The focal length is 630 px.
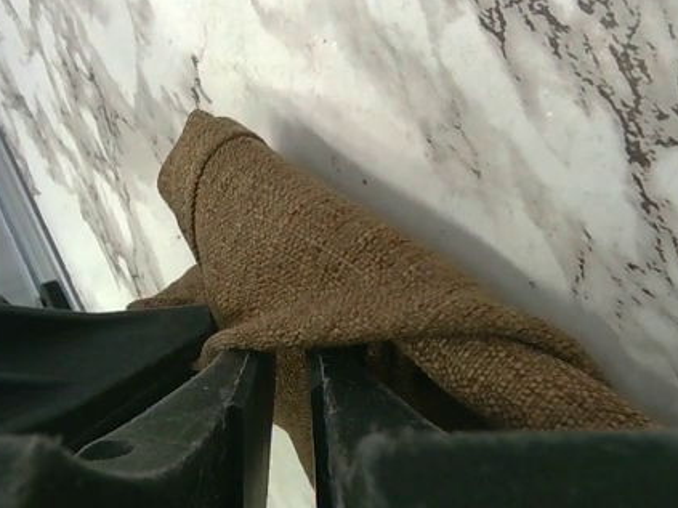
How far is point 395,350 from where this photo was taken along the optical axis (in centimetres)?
11.8

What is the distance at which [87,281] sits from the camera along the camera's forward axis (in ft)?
1.120

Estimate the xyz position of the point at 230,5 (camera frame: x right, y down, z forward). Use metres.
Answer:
(-0.028, -0.064, 0.158)

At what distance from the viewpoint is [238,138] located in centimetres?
14.6

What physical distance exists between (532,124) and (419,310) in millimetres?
36

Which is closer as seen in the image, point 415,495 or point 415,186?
point 415,495

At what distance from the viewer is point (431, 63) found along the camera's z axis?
113 millimetres

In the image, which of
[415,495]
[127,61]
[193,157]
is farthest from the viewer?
[127,61]

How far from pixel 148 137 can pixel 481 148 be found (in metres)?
0.147

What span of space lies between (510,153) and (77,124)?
23.4 cm

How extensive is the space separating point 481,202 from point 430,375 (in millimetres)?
32

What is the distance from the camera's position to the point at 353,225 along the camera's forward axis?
0.402ft

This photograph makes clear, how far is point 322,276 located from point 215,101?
7.9cm

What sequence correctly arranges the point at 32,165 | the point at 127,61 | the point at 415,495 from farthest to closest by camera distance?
1. the point at 32,165
2. the point at 127,61
3. the point at 415,495

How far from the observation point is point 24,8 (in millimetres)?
299

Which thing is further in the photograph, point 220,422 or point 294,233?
point 294,233

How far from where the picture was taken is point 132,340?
142 millimetres

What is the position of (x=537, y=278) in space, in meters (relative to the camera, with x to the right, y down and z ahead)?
(0.034, 0.004, 0.108)

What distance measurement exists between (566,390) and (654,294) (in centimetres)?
1.9

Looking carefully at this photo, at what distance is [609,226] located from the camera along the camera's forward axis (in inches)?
3.74

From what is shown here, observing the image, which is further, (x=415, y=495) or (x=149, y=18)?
(x=149, y=18)

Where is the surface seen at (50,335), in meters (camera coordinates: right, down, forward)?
(-0.068, 0.019, 0.145)

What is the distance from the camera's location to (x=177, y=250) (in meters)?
0.228
